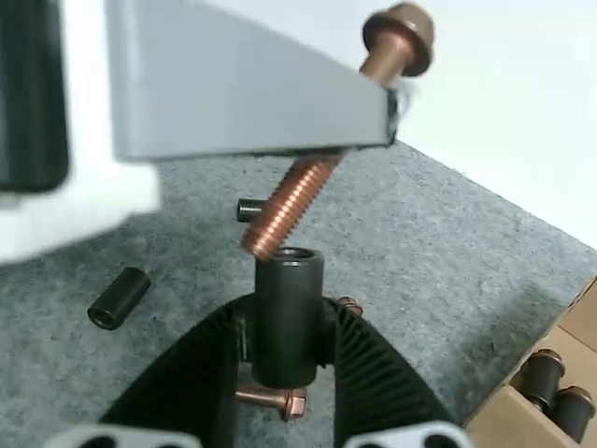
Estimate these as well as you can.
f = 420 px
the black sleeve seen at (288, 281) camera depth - 11.3 cm
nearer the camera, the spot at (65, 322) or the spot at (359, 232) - The spot at (65, 322)
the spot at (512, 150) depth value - 43.3 cm
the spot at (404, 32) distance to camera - 10.1 cm
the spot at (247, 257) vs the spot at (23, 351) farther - The spot at (247, 257)
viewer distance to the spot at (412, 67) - 10.8 cm
